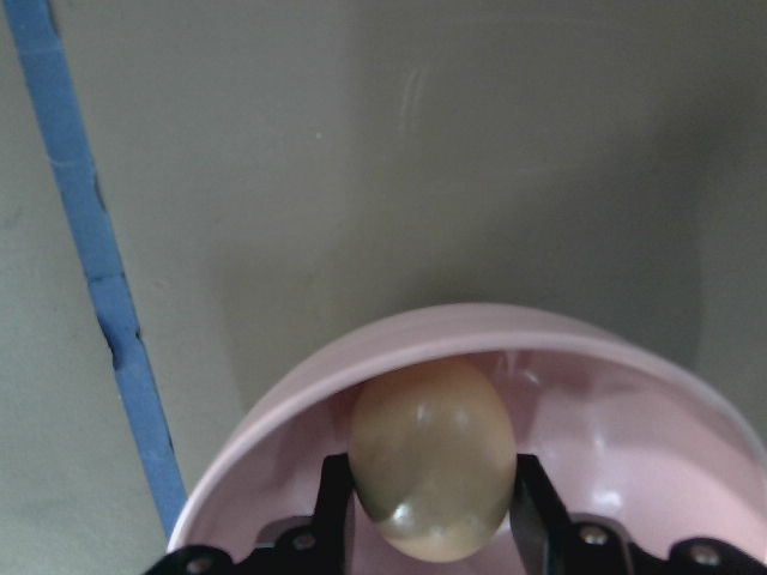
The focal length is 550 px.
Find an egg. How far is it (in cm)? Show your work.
Position in the image: (433, 448)
Edges: (355, 482), (514, 442)
Apparent size = √((514 - 355)² + (482 - 442)²) = 164 px
Actual size ≈ 4.1 cm
Depth = focal length × actual size / apparent size = 550 × 4.1 / 164 = 13.8 cm
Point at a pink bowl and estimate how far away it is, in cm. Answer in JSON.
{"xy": [640, 446], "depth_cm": 14.2}
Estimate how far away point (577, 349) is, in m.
0.119
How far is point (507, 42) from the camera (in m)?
0.129
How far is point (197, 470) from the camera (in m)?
0.167
